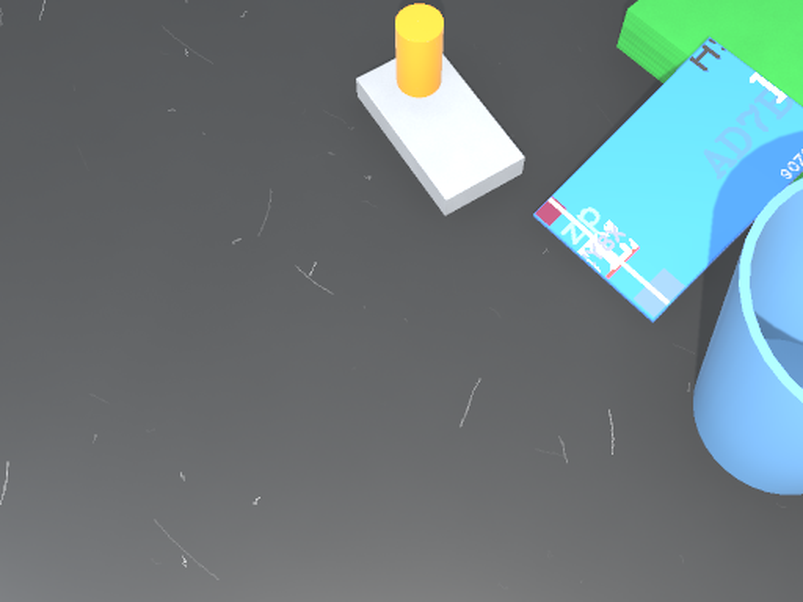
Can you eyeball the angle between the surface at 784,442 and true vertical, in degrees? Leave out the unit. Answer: 7
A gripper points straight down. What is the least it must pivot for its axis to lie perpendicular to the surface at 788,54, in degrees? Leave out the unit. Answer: 0
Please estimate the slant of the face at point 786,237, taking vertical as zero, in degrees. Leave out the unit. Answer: 8
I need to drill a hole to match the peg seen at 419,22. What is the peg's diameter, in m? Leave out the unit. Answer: 0.019
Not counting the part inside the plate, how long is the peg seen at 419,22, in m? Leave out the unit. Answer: 0.036
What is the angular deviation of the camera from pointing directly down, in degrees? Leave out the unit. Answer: 24
